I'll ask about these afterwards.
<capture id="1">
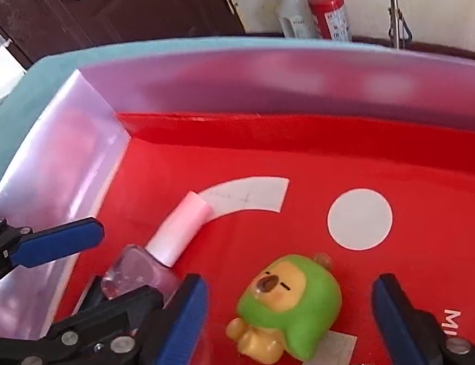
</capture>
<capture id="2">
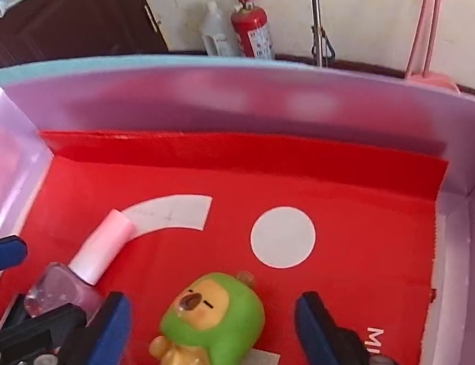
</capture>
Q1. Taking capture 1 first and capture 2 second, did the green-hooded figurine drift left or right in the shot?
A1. Left

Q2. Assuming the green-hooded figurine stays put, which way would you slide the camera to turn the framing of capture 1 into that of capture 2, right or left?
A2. Right

